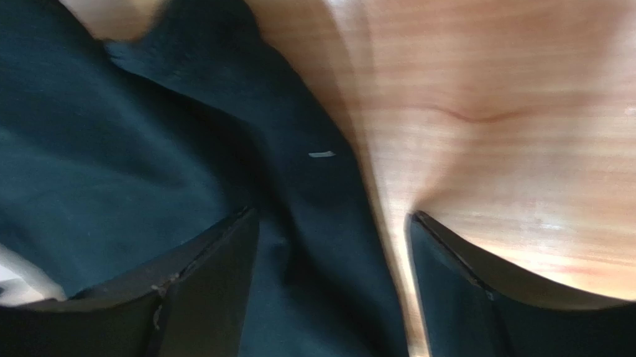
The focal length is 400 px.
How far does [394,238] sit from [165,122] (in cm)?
9.8

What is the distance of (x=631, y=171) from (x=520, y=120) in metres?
0.034

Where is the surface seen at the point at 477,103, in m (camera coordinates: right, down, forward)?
(0.046, -0.022, 0.114)

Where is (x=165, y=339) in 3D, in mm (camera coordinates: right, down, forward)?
(-27, 29, 74)

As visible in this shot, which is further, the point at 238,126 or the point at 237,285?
the point at 238,126

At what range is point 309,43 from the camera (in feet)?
0.404

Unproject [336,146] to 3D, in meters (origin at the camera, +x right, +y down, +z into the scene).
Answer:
(0.007, -0.011, 0.138)

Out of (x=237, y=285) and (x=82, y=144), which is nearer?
(x=237, y=285)

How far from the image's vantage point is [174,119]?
14.2cm

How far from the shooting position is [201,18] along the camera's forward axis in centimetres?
11.8

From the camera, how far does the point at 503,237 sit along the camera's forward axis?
5.53 inches

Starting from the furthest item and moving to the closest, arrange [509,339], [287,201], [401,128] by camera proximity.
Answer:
[287,201]
[401,128]
[509,339]

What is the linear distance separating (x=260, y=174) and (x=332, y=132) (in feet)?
0.113

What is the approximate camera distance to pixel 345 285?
0.176 meters

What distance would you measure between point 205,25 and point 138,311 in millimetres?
86

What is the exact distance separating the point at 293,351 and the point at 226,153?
4.14 inches

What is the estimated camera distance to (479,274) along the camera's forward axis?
3.27 inches

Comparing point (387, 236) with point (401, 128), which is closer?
point (401, 128)

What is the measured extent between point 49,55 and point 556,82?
0.158 m

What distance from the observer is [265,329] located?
190mm

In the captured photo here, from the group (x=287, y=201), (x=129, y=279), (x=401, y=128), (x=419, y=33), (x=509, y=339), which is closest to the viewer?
(x=509, y=339)

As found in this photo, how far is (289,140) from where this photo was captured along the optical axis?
0.137 meters

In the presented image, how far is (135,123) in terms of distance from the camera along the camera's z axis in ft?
0.479
